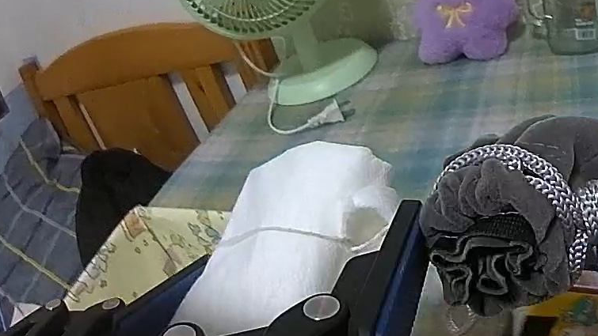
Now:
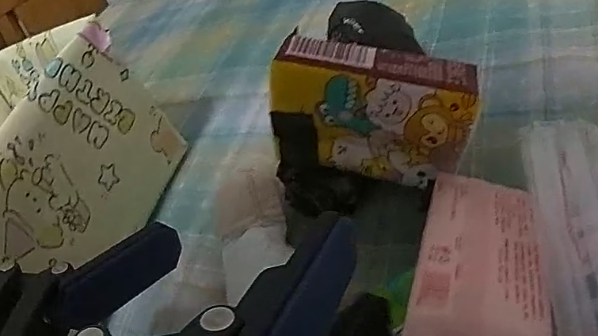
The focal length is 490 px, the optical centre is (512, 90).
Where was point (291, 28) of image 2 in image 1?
hidden
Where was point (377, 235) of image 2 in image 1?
out of view
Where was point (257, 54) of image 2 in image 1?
hidden
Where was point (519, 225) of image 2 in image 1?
out of view
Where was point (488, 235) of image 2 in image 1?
out of view
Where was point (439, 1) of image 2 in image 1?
hidden
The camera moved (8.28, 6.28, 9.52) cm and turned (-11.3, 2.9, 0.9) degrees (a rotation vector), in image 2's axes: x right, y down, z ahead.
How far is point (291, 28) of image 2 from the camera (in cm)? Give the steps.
Match in image 1: hidden, so can't triangulate
Depth by eye ≈ 32.1 cm
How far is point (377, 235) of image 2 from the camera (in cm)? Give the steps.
Match in image 1: out of view, so can't triangulate
Depth by eye ≈ 18.4 cm
